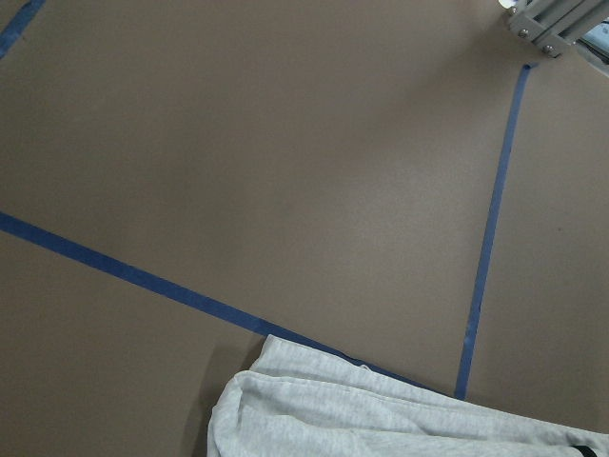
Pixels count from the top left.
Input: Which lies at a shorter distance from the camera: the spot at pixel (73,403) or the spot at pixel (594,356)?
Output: the spot at pixel (73,403)
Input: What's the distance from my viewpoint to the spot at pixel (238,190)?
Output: 0.321 m
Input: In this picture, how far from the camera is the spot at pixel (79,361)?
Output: 0.263 m
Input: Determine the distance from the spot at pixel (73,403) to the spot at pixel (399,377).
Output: 0.215 m
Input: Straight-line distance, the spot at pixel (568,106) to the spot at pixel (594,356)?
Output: 0.251 m
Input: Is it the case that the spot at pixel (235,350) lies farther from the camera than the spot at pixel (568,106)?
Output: no
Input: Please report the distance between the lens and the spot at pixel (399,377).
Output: 0.325 m
